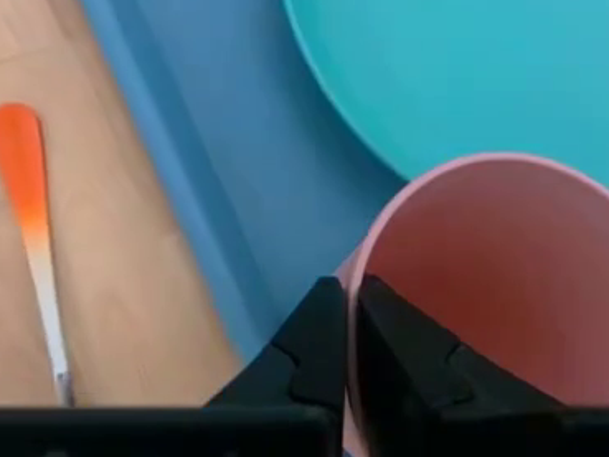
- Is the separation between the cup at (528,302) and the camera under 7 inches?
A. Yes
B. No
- A.
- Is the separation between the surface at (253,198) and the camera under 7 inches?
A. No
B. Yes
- A.
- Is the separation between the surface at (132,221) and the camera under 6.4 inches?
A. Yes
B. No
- B.
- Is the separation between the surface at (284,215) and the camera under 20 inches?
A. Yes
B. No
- A.
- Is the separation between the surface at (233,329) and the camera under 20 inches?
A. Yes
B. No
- A.
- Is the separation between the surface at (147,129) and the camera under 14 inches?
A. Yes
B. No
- A.
